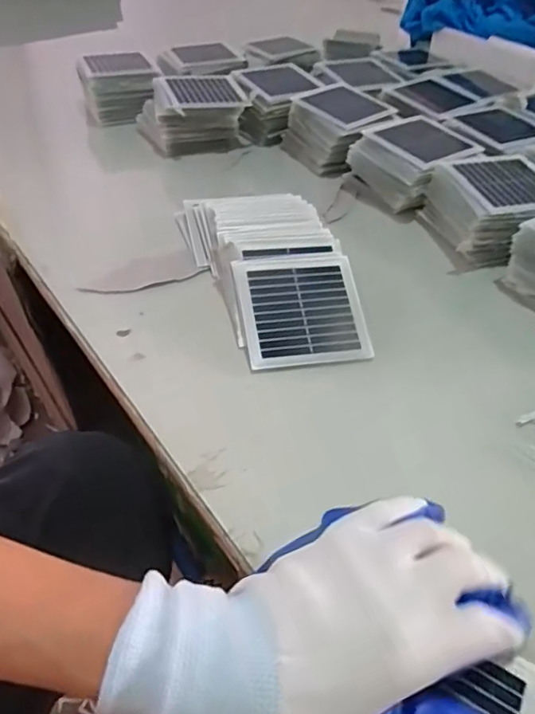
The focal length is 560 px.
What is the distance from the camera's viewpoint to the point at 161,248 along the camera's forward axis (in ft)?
1.741

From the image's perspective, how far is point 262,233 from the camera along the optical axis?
19.50 inches

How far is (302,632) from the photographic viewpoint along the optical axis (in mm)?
220

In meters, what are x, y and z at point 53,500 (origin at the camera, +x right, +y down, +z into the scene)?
(-0.135, 0.090, 0.356)

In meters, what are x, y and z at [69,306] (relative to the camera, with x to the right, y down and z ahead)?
(-0.164, -0.042, 0.467)

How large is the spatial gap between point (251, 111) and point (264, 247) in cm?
31.1

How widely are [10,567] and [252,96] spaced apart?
1.994 ft

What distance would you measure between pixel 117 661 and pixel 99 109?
710mm

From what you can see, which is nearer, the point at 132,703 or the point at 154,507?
the point at 132,703

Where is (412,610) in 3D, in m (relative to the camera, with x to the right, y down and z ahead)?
(0.057, 0.100, 0.222)

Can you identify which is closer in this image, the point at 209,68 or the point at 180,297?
the point at 180,297

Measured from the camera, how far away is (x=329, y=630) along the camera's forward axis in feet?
0.718

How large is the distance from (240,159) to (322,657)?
0.613 m

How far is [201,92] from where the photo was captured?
26.80 inches

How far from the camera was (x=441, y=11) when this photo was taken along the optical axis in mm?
845

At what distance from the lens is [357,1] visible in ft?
5.162

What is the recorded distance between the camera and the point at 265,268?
46.1cm

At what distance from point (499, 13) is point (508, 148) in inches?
13.73

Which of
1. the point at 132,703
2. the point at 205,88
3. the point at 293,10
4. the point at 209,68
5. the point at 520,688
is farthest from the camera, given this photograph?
the point at 293,10

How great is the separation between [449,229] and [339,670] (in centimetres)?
49.0

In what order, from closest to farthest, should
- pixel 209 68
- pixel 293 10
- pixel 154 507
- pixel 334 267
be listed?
pixel 154 507 → pixel 334 267 → pixel 209 68 → pixel 293 10

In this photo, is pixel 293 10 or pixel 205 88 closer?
pixel 205 88

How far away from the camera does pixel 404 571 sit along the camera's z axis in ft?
0.772
